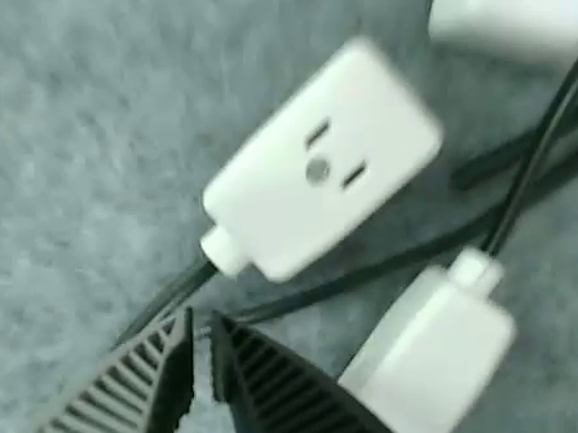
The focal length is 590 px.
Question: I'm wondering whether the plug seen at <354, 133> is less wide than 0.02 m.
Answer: no

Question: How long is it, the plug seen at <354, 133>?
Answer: around 0.058 m

